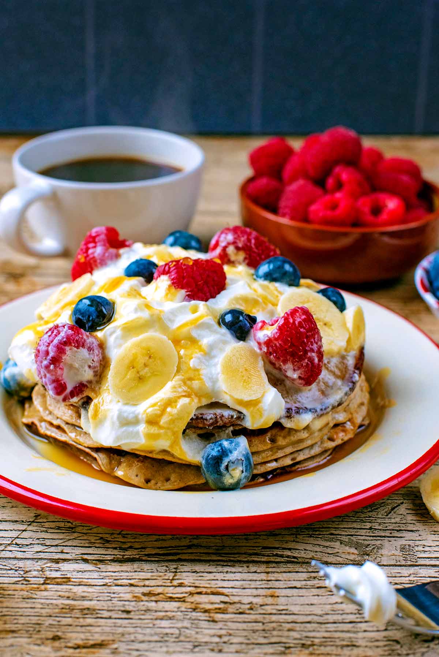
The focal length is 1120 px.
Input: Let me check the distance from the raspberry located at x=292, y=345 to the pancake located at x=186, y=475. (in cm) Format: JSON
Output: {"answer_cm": 5.4}
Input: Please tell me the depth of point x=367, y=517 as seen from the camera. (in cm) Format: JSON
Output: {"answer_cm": 36.6}
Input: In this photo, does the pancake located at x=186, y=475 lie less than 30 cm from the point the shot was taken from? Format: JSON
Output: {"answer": false}
